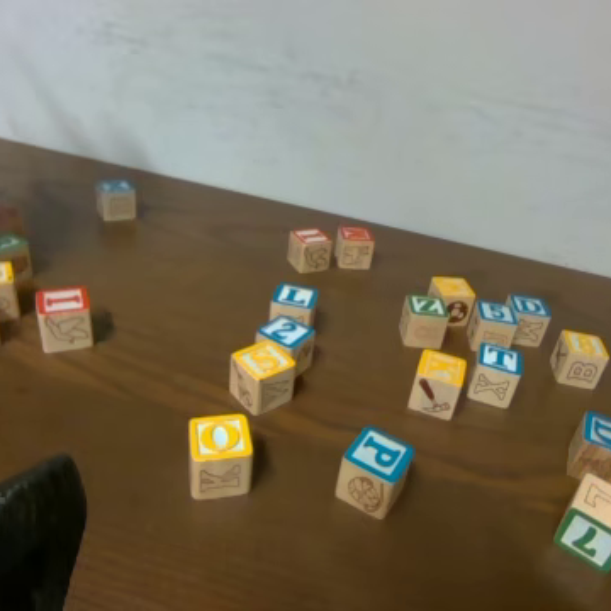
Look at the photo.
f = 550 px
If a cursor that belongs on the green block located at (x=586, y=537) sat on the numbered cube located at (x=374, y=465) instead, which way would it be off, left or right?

left

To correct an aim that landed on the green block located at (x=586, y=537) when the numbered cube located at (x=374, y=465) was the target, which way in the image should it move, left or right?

left

